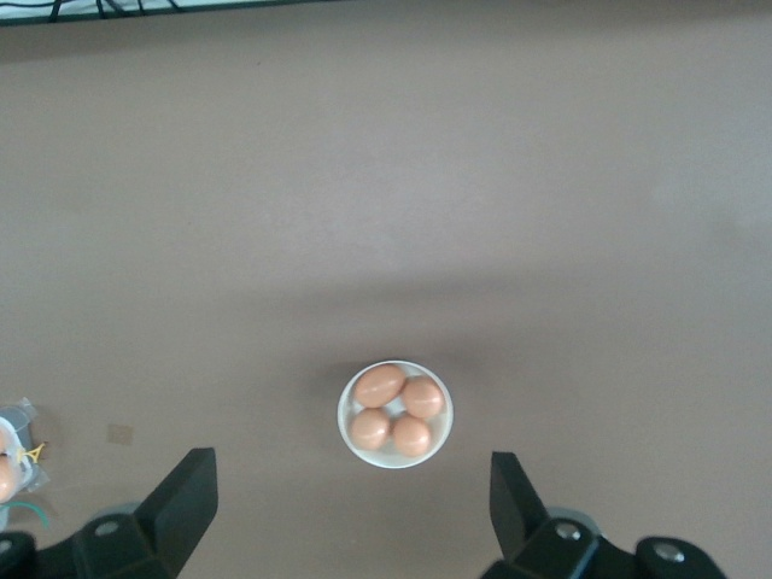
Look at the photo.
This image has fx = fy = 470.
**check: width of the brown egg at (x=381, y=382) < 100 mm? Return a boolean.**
true

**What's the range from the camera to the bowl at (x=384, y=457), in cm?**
50.4 cm.

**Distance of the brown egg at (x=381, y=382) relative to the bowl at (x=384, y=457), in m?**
About 0.083 m, straight-line.

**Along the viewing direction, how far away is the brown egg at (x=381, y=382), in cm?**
It's 49.6 cm away.

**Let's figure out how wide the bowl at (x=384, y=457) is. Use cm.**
Best guess: 12.3 cm.

